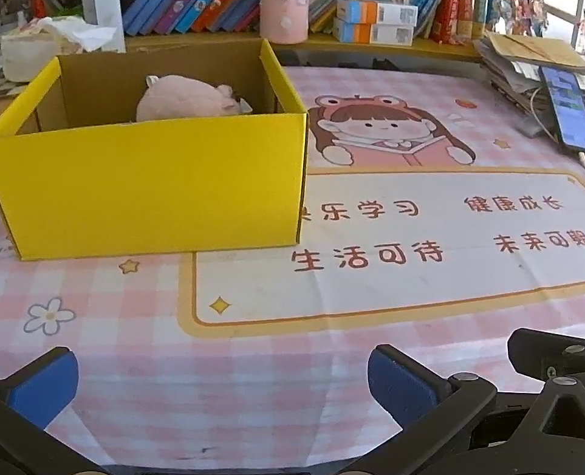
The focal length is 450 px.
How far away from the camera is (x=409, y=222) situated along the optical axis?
0.421 meters

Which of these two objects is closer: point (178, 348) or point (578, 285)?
point (178, 348)

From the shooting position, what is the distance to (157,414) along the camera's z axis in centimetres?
31.6

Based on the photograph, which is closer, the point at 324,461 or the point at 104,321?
the point at 104,321

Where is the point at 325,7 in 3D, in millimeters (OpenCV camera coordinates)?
(73, -430, 778)

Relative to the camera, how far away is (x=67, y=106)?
46.2 centimetres

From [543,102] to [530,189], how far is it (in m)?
0.231

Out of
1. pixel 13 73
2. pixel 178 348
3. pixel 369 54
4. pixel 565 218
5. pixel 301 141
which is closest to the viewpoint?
pixel 178 348

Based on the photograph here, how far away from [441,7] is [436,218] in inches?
24.23

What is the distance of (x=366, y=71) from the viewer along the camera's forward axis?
76.4cm

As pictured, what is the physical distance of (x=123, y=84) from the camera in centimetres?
46.3

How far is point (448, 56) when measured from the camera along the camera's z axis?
806 mm

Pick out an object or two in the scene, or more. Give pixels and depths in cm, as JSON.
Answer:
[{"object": "pink plush toy", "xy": [191, 102], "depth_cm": 40.9}, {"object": "open yellow cardboard box", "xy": [144, 178], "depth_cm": 31.3}]

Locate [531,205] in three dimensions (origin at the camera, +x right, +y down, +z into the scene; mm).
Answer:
(274, -36, 466)

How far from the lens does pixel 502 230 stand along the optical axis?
0.424 metres

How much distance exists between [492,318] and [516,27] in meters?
0.738

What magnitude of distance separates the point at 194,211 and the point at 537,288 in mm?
304

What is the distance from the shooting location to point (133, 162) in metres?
0.303
